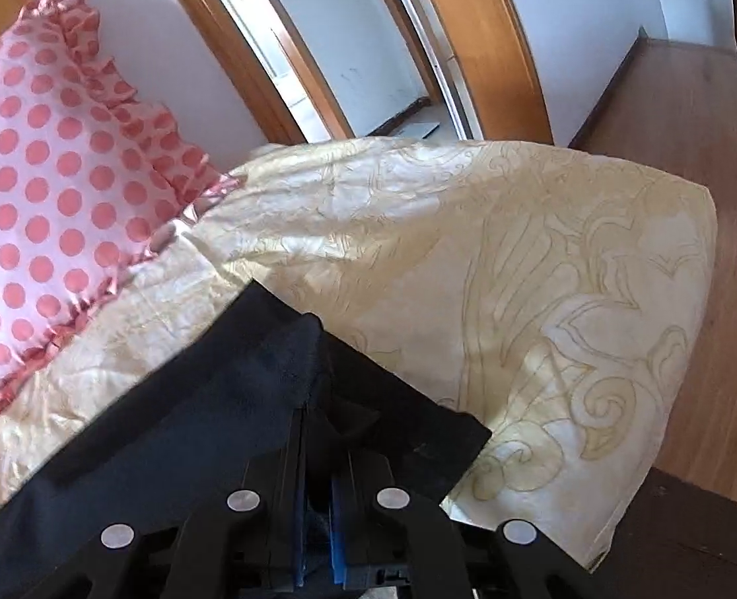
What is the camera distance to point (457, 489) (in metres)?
0.121

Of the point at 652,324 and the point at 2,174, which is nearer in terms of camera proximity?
the point at 652,324

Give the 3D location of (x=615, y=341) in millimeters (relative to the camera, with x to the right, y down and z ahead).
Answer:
(95, 14, 135)

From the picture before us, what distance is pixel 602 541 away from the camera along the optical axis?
90mm

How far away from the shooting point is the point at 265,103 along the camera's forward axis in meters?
0.628

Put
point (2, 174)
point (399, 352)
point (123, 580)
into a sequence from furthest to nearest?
point (2, 174) → point (399, 352) → point (123, 580)

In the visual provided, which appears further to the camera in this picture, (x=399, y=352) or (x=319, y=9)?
(x=319, y=9)

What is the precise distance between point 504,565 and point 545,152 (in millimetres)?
236

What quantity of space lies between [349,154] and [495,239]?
0.199 metres

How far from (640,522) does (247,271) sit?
0.264 meters

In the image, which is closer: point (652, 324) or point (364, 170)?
point (652, 324)

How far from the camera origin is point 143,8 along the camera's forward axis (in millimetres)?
439

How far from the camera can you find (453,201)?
0.779 ft

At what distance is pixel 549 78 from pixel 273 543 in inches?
66.52

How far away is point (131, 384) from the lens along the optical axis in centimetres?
23.3

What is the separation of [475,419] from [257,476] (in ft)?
0.245

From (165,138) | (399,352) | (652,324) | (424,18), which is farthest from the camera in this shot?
(424,18)

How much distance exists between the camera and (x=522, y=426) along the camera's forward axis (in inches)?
5.03

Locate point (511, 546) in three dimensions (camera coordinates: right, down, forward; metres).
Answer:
(0.028, 0.045, 0.062)

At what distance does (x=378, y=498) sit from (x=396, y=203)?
0.212 metres

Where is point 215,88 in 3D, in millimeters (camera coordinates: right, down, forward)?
(-235, -343, 560)

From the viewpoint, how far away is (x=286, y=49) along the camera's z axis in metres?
1.970

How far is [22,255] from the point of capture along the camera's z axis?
1.003ft
